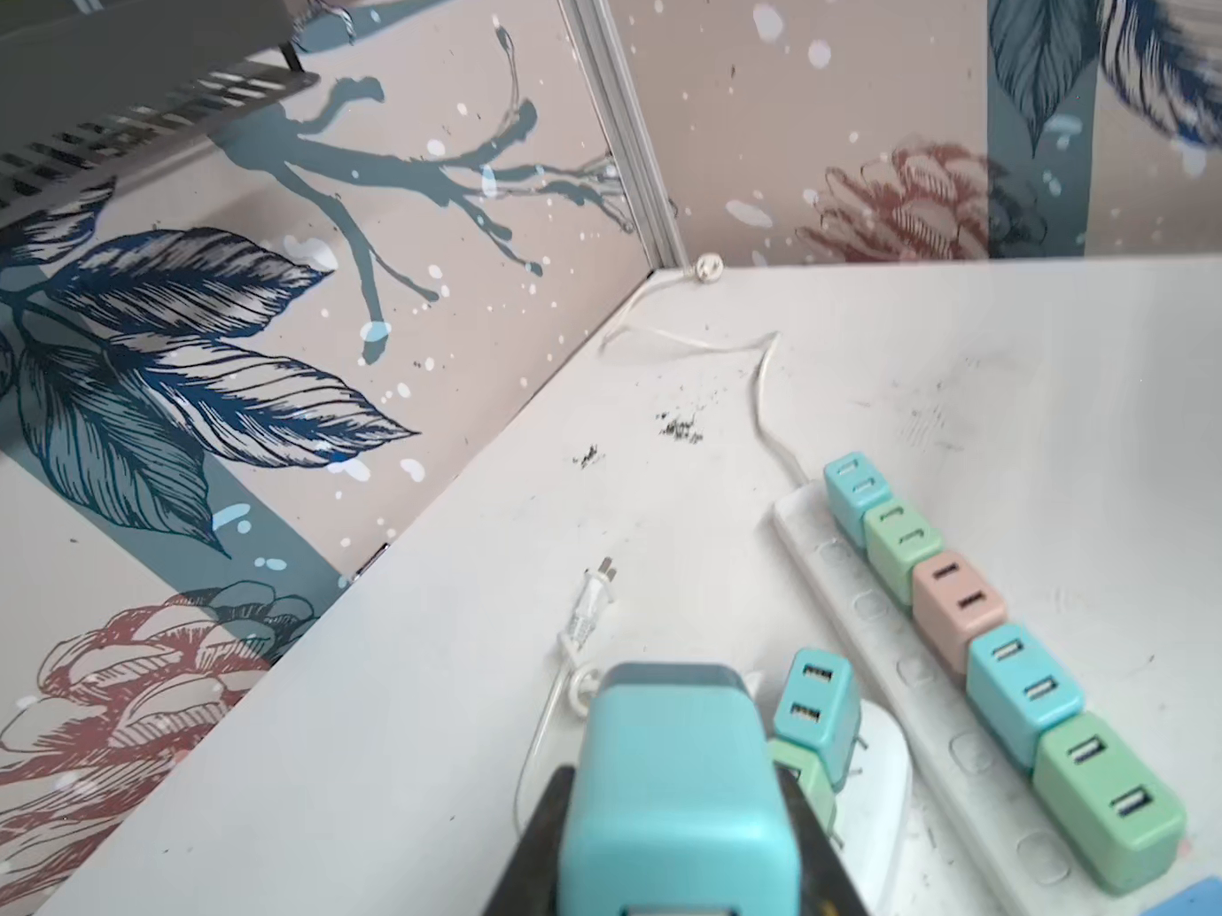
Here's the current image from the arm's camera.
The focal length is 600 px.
**In this photo, with respect to the teal charger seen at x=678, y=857, does the plug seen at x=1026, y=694 appear left or right?**
right

**is the light blue socket cube seen at x=855, y=484 down or up from the teal charger in the photo? one word answer**
up

**The plug doesn't move, so does the teal charger have to travel farther from the camera or closer to the camera to get to it?**
farther

**Imagine sliding the light blue socket cube seen at x=855, y=484 to where the plug seen at x=1026, y=694 is: how far left/right, up/down and forward/back does it go, by the camera's axes?**
right by 0.035 meters / down by 0.072 meters / back by 0.104 meters

**Do you think the plug is narrow enough for the gripper fingers if they open to 0.016 meters?**
no

